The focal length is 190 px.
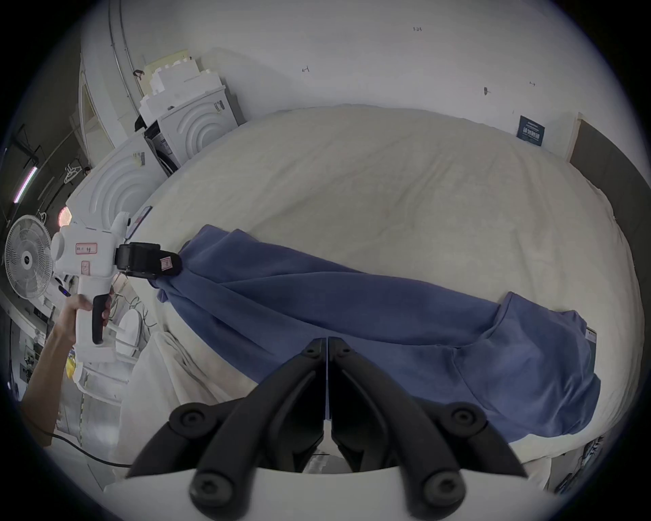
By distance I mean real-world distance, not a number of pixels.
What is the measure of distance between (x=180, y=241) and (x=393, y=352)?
434 mm

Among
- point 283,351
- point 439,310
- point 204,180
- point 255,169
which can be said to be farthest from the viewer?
point 204,180

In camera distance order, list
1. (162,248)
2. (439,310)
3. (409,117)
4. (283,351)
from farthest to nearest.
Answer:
(409,117) > (162,248) > (283,351) > (439,310)

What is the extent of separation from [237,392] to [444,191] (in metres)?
0.42

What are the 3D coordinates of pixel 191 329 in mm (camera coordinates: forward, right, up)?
(227, -197, -102)

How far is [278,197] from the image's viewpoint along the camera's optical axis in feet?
1.10

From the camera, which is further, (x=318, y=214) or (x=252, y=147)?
(x=252, y=147)

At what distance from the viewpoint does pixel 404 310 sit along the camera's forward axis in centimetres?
16.3

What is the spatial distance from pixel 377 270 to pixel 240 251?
0.19 metres

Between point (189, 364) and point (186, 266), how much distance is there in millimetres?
165

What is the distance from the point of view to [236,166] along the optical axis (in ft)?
1.61

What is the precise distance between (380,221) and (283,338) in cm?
19.4

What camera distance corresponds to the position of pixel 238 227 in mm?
311

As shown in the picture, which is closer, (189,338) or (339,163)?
(189,338)

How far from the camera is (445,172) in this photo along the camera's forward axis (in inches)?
12.00

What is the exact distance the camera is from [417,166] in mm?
325

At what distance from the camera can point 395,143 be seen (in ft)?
1.31

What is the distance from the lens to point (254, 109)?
107.6cm

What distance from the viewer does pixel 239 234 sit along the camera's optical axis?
0.28m

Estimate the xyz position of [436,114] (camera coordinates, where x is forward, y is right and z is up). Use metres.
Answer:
(0.615, 0.512, 0.670)

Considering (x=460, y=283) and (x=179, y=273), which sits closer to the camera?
(x=460, y=283)

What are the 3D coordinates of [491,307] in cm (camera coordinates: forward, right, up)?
(14.3, 16.8, -4.7)

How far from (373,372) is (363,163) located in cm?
38.2
